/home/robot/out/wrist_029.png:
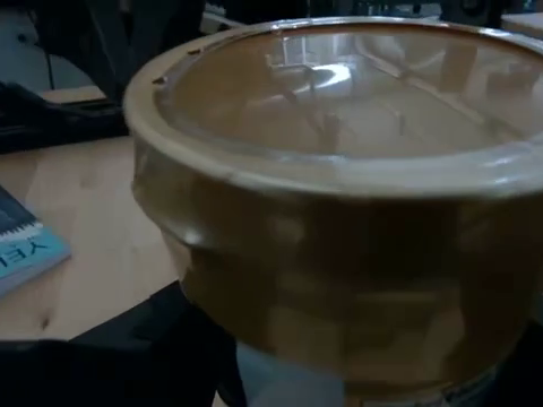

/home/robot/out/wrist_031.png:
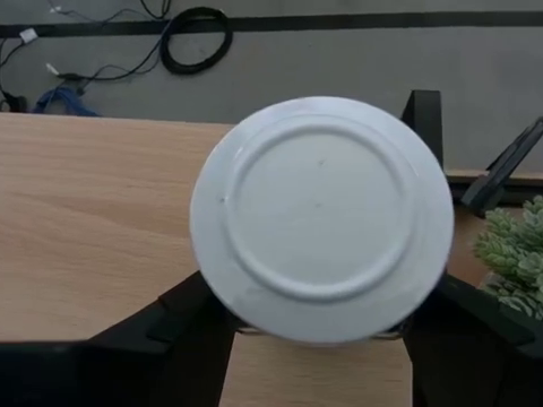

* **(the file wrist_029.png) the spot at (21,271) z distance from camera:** 24.8 cm.
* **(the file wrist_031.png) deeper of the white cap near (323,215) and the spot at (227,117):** The spot at (227,117).
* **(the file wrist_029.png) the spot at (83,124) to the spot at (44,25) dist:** 25.0 cm.
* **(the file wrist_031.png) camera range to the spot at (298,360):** 15.3 cm.
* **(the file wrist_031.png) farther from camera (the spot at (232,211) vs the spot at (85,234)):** The spot at (85,234).
